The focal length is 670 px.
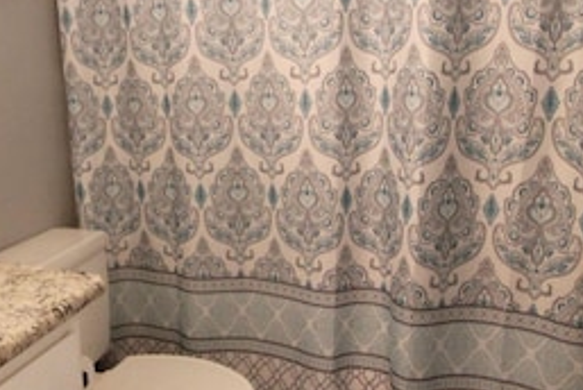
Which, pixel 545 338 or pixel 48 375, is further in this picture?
pixel 545 338

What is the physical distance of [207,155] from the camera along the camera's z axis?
184 cm

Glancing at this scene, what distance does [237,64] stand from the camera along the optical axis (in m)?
1.77

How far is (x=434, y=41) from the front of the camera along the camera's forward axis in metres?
1.62

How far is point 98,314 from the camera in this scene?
1731mm

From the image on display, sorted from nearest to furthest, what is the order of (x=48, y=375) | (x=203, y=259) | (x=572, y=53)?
(x=48, y=375) < (x=572, y=53) < (x=203, y=259)

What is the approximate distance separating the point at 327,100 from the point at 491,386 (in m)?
0.82

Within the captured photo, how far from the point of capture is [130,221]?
195 centimetres

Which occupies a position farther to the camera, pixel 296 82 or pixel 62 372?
pixel 296 82

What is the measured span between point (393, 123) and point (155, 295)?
2.84 ft

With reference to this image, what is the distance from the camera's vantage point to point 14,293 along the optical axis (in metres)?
1.07

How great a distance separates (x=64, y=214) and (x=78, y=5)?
0.63 m

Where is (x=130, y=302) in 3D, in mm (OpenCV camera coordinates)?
(-506, 336, 2027)

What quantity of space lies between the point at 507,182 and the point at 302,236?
0.50 meters

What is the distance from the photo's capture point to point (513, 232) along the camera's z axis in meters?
1.72

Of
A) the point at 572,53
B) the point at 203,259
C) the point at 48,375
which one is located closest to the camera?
the point at 48,375

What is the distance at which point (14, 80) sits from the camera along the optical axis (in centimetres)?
170

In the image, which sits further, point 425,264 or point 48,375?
point 425,264

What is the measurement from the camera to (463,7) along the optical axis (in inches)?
63.9

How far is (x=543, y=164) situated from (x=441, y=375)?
0.59 meters

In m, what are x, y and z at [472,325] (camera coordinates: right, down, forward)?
(0.42, 0.32, 1.81)

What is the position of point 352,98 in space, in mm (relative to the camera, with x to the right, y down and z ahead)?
(137, -244, 1738)

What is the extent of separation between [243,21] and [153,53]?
28cm
